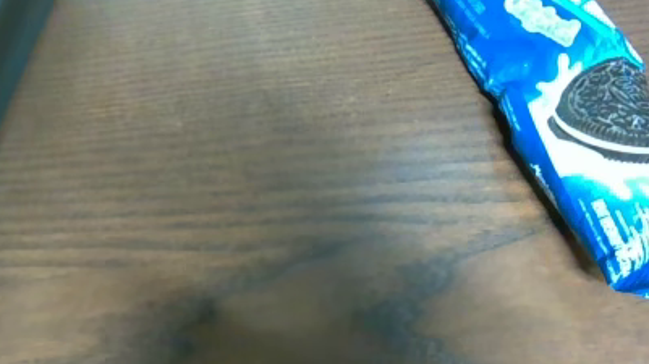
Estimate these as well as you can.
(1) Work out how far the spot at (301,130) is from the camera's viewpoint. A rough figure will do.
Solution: That's 231 millimeters.
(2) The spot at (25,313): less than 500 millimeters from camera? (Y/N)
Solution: Y
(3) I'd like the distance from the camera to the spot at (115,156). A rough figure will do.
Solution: I'd say 226 millimeters.
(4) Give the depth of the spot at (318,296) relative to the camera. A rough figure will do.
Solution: Its depth is about 197 millimeters.
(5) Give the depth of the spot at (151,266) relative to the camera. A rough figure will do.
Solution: I'd estimate 203 millimeters.
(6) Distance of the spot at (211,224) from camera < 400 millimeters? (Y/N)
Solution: Y
